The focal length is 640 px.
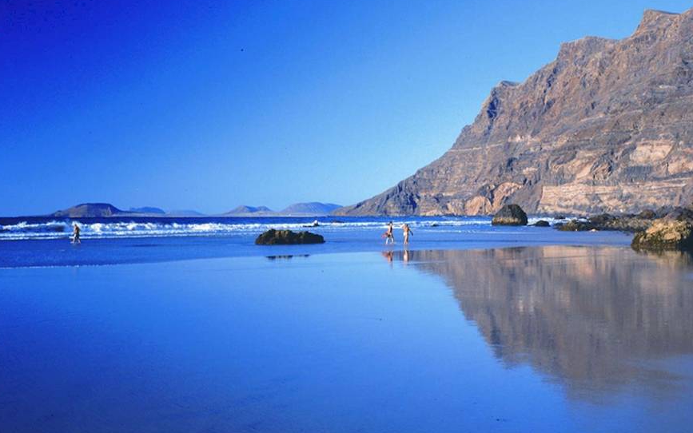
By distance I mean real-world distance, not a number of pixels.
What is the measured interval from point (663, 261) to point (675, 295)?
8443 mm

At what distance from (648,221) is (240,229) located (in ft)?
130

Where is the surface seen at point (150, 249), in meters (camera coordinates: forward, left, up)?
(31.52, 9.54, -1.61)

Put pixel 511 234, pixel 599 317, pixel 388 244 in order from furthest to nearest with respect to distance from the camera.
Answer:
1. pixel 511 234
2. pixel 388 244
3. pixel 599 317

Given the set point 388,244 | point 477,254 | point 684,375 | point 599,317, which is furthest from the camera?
point 388,244

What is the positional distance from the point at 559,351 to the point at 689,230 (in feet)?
69.2

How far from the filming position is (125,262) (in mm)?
23140

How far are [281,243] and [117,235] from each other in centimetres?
2392

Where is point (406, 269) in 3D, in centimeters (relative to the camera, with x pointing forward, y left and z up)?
(1913, -180, -159)

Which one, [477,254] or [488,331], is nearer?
[488,331]

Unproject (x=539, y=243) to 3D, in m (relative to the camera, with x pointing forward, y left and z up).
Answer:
(33.46, -10.21, -1.42)

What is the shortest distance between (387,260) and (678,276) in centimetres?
1036

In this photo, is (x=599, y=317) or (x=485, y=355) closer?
(x=485, y=355)

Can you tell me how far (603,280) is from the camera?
1470 centimetres

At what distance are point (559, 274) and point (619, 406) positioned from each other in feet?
37.0

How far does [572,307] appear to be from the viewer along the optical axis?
428 inches

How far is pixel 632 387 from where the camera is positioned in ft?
19.8

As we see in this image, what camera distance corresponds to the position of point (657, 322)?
9.40 metres

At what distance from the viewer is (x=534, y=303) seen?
1137 centimetres

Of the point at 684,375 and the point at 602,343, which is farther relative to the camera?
the point at 602,343

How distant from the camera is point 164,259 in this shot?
24.7m

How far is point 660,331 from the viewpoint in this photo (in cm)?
869

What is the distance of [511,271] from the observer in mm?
17432
